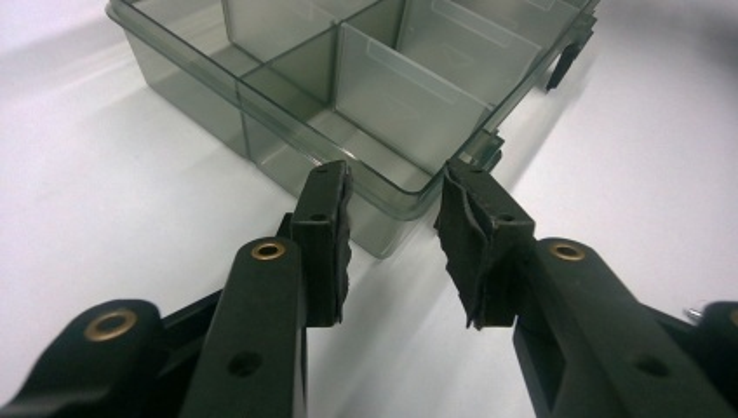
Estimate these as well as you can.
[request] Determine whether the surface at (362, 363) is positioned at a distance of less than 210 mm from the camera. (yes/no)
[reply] yes
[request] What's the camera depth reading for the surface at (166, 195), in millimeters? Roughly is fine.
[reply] 135 mm
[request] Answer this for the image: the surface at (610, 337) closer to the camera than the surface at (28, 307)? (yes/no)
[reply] yes
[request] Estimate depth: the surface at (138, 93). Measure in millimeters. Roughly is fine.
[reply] 160 mm
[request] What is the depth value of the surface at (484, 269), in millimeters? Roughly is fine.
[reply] 79 mm
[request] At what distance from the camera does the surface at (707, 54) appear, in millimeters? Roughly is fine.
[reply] 260 mm
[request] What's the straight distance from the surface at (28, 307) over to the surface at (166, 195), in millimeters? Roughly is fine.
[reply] 50 mm
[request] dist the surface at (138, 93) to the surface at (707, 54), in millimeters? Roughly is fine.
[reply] 352 mm
